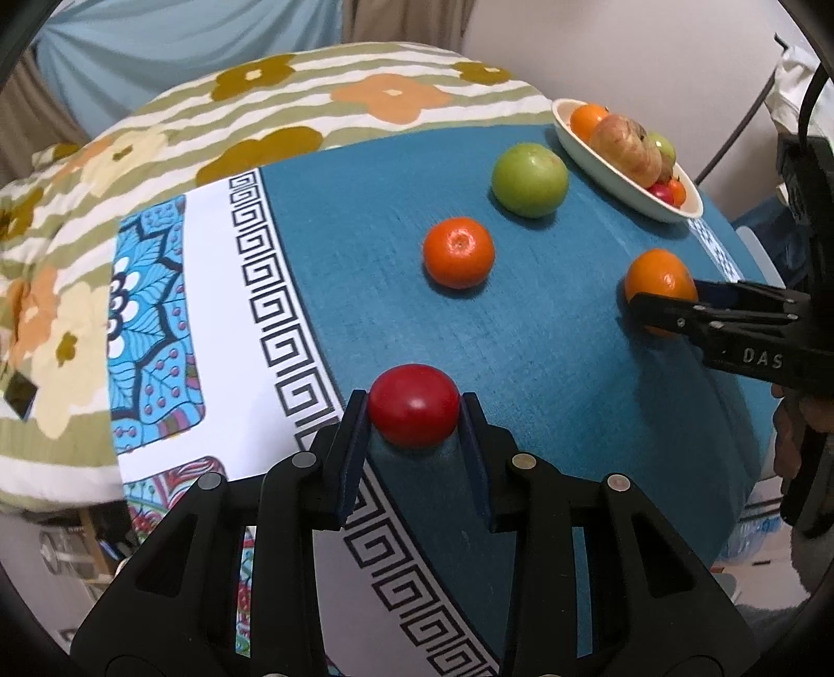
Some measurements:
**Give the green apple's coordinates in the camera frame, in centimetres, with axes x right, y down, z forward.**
(7.1, -8.5, 17.5)

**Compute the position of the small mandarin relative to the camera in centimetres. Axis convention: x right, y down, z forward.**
(2.0, -3.1, 14.9)

